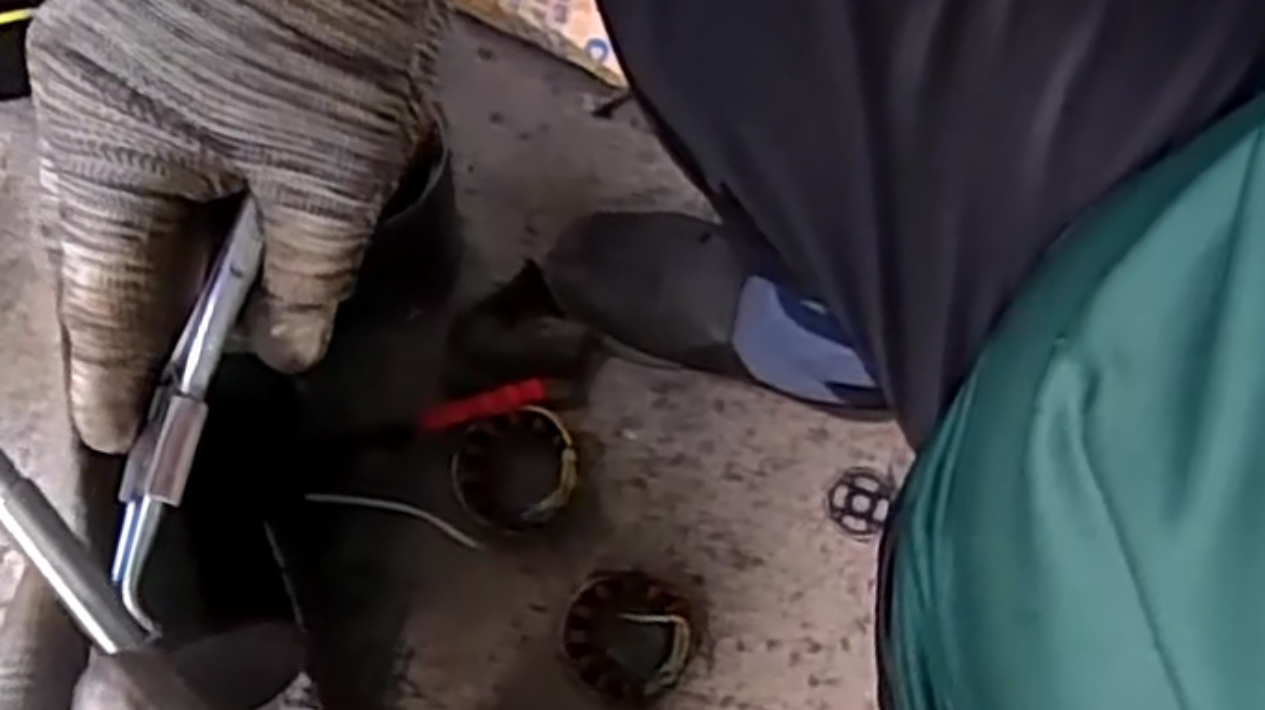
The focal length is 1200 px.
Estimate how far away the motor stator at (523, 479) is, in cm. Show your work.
Edges: (515, 410), (515, 536)
Real size ≈ 8.6 cm
Apparent size = 536 - 410 = 126 px
Depth = focal length × real size / apparent size = 1200 × 8.6 / 126 = 81.9 cm
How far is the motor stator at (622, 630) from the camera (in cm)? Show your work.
Edges: (562, 638), (701, 638)
Real size ≈ 9.2 cm
Apparent size = 701 - 562 = 139 px
Depth = focal length × real size / apparent size = 1200 × 9.2 / 139 = 79.4 cm
